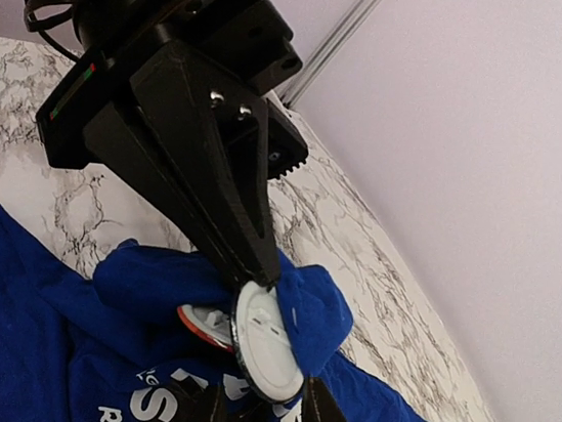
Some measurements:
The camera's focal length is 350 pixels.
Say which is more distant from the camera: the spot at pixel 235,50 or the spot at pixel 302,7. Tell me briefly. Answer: The spot at pixel 302,7, by depth.
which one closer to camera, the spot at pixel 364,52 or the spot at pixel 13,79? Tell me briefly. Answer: The spot at pixel 13,79, it seems.
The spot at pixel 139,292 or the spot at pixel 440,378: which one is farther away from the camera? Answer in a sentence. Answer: That would be the spot at pixel 440,378.
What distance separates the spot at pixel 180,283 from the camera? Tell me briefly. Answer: Looks like 12.1 centimeters.
